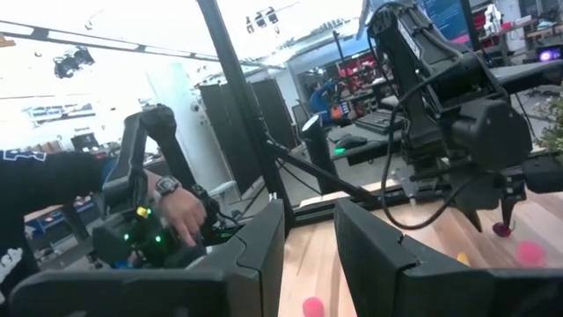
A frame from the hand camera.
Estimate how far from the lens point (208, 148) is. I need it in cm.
438 cm.

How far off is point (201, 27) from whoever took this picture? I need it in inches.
162 in.

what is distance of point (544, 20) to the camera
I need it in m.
4.01 m.

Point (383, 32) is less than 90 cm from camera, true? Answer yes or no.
Yes.

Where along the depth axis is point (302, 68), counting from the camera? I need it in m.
4.97 m.

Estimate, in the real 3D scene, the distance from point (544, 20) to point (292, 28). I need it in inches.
143 in.

